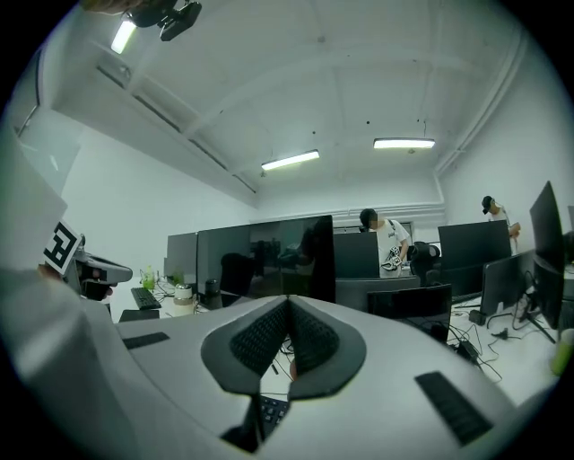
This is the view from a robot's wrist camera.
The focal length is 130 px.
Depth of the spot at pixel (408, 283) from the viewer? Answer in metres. 0.373 metres
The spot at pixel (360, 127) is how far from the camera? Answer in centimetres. 209.1 centimetres
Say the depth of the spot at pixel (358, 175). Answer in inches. 122.5 inches
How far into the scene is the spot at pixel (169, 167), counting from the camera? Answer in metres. 1.842 metres
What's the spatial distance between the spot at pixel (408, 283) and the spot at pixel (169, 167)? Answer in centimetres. 321.3 centimetres
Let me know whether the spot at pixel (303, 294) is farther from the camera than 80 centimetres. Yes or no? no
